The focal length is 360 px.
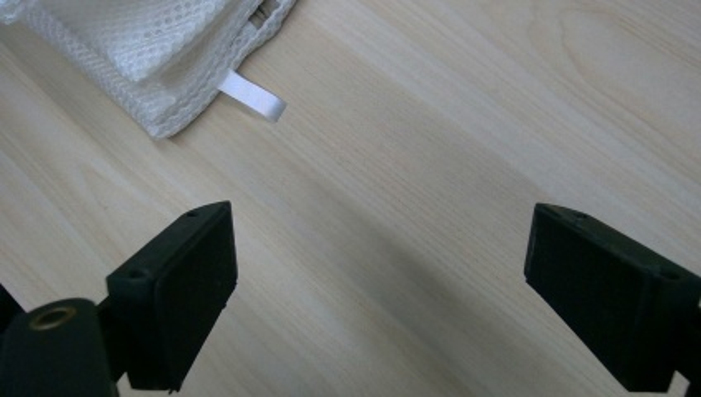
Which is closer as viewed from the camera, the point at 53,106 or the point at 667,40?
the point at 667,40

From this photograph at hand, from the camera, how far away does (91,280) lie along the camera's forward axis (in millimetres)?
164

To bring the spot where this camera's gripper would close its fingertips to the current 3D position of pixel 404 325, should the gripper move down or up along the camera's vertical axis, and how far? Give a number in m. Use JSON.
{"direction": "down", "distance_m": 0.045}

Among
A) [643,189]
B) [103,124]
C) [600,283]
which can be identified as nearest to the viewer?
[600,283]

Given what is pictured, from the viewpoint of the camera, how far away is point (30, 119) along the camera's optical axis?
180 mm

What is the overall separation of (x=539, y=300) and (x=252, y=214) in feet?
0.407

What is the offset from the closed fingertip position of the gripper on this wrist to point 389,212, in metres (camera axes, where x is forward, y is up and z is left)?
(0.040, 0.000, -0.008)

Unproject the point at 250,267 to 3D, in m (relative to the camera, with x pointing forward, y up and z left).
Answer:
(0.156, -0.030, 0.043)

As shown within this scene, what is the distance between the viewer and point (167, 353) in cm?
6.4

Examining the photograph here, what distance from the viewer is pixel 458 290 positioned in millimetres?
145

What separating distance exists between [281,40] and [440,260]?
4.85 inches

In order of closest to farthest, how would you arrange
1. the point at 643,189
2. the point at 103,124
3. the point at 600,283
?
the point at 600,283 < the point at 643,189 < the point at 103,124

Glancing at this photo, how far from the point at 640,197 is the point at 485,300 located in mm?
74

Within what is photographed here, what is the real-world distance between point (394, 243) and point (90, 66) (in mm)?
166

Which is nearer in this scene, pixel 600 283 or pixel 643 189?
pixel 600 283

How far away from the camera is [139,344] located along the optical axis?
0.063 meters

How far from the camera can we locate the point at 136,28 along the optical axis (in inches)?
5.50

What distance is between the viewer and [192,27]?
0.142m

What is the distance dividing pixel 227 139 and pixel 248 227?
4.2 centimetres

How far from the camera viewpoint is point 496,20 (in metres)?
0.158

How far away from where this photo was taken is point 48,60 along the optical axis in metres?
0.184

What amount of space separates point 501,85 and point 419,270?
8.7cm

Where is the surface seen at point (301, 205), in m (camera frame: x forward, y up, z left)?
(0.157, -0.003, 0.021)

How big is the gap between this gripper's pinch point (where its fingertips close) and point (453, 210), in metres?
0.050

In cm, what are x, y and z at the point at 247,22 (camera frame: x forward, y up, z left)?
(16.3, 8.0, 4.7)

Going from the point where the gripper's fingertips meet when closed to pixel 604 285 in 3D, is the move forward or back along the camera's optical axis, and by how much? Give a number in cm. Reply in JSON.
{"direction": "back", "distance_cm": 4.2}

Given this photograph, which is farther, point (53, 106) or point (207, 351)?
point (53, 106)
